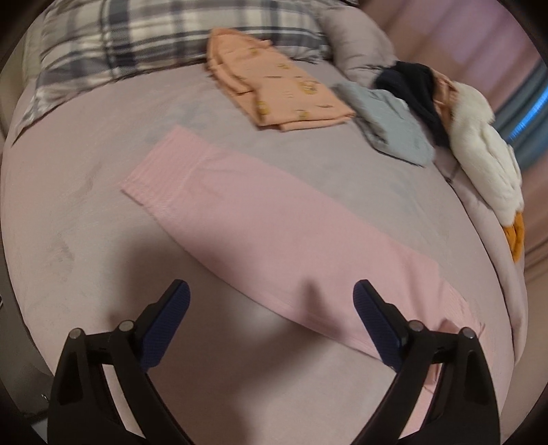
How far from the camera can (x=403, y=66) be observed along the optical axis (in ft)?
1.239

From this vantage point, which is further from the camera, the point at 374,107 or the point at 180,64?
the point at 374,107

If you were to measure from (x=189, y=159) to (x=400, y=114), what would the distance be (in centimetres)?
45.6

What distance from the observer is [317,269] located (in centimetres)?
17.0

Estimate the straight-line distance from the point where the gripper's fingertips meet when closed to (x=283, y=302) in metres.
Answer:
0.029

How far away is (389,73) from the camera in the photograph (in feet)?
1.287

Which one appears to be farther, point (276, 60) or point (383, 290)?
point (276, 60)

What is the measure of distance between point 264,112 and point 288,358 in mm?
242

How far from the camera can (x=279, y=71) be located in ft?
0.875

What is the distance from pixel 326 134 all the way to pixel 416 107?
352 millimetres

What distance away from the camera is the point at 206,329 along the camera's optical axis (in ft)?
0.394

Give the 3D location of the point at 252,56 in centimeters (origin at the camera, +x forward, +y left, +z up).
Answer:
(25.6, 3.5, 26.6)

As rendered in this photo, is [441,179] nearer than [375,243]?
No

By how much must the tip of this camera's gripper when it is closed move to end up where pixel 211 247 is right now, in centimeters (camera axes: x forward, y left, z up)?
(1.6, 4.5, 1.8)

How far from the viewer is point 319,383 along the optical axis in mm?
125

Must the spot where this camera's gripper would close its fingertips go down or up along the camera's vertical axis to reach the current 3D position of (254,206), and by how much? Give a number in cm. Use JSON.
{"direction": "up", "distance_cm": 5.0}

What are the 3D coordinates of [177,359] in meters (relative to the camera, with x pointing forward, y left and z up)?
(0.103, 0.062, -0.086)

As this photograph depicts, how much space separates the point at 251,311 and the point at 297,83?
310 millimetres

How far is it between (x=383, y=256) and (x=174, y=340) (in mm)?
210

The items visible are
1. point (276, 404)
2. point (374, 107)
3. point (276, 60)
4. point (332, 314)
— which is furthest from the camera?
point (374, 107)

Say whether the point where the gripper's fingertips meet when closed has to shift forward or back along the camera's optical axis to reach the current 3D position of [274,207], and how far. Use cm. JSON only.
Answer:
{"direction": "forward", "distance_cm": 5.2}

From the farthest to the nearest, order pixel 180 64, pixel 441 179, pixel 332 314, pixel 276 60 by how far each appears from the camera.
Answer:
pixel 441 179 → pixel 276 60 → pixel 180 64 → pixel 332 314

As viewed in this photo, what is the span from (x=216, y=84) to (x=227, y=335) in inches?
12.01

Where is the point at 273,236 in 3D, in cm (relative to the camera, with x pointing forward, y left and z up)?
(16.9, 0.1, -1.0)

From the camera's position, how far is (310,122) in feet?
0.843

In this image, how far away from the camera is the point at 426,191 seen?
12.95 inches

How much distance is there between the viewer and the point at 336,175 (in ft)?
0.776
